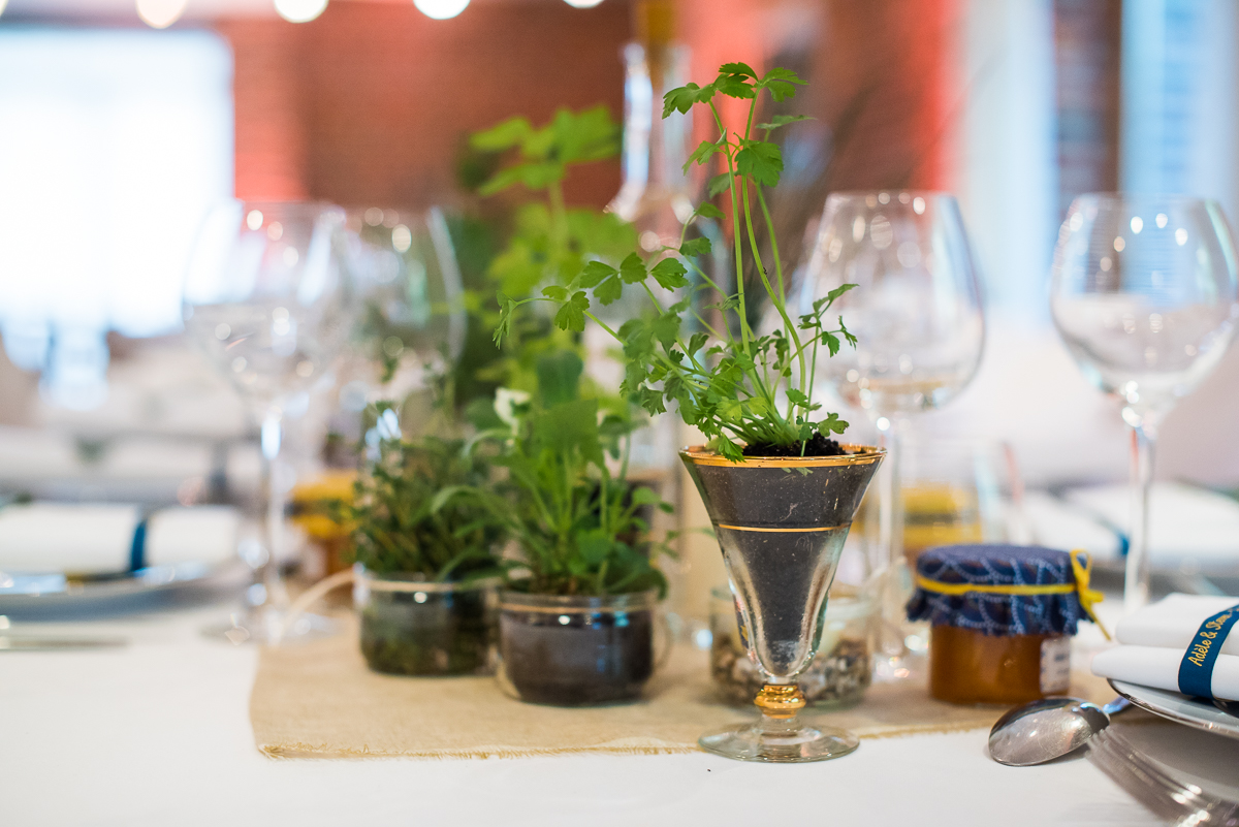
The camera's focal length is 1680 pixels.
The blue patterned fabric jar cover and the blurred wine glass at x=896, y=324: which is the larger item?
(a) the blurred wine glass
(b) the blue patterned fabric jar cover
a
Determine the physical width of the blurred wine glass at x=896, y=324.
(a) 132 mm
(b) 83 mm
b
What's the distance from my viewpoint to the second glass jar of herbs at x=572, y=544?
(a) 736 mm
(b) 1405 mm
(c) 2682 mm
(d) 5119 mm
a
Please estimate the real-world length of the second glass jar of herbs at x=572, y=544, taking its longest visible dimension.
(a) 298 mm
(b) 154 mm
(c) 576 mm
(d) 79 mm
b
